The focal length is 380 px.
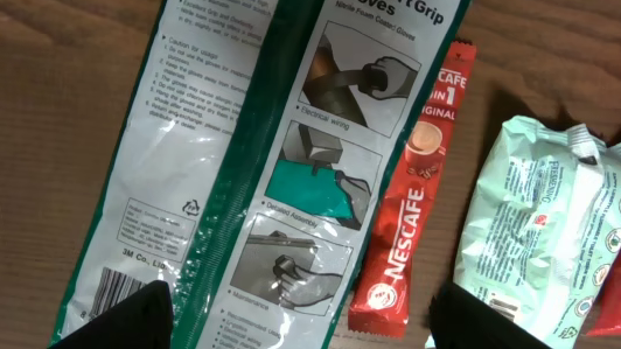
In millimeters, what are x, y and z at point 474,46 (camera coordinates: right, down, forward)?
(83, -65, 193)

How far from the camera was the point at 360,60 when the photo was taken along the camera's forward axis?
0.175m

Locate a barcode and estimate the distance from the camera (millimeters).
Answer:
[110,292], 186 millimeters

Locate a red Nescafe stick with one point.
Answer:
[413, 194]

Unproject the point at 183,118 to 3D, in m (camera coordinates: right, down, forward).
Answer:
(-0.060, -0.027, 0.178)

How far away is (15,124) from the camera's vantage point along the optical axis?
0.184m

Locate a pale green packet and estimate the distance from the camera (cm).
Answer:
(536, 228), 19.1 cm

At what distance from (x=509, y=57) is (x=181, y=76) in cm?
16.7

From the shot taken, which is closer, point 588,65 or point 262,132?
point 262,132

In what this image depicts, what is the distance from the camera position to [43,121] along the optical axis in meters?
0.185

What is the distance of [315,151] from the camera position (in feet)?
0.586

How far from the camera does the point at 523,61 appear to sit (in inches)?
7.81

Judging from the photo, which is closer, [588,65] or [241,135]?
[241,135]

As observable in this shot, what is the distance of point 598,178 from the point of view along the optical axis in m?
0.184

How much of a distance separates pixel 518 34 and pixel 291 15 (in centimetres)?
12.0

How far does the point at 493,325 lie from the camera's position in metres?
0.071

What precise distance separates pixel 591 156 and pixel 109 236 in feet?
0.778

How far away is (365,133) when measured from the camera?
0.181 metres

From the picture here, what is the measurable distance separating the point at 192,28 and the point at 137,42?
0.107 ft
